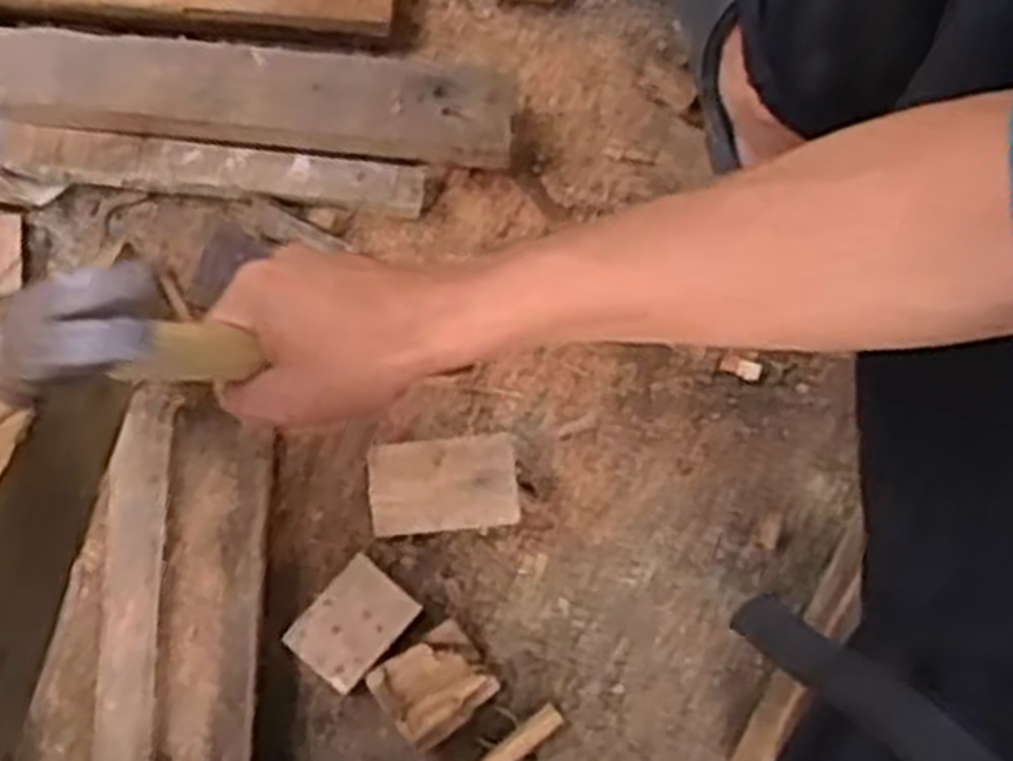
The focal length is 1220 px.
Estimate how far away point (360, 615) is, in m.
0.822
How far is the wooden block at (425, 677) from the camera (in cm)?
81.4
